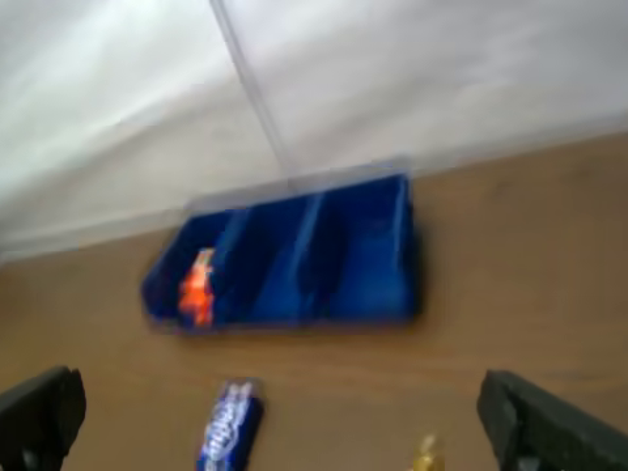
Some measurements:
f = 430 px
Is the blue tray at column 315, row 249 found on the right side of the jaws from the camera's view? yes
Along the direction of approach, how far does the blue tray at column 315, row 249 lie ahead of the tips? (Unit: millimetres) 292 millimetres
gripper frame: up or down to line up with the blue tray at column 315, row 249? down
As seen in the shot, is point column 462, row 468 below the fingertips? yes
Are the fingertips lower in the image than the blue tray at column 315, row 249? yes
